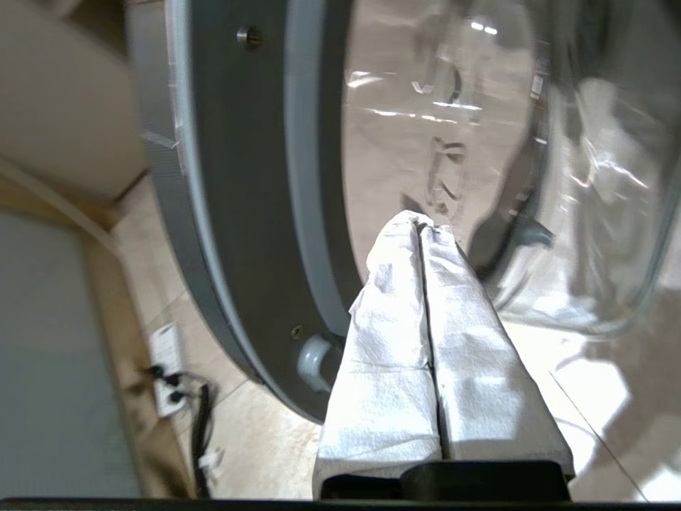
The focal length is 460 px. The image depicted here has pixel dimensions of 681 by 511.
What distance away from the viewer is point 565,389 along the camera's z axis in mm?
769

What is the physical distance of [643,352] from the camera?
72.3cm

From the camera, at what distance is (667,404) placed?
0.687 meters

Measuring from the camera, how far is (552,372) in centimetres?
78.7

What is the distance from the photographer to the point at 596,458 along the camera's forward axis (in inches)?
28.27

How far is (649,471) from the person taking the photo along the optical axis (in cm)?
67.6

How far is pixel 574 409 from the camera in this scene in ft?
2.472

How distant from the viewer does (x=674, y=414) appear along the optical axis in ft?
2.226

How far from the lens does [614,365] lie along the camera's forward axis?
2.428 feet
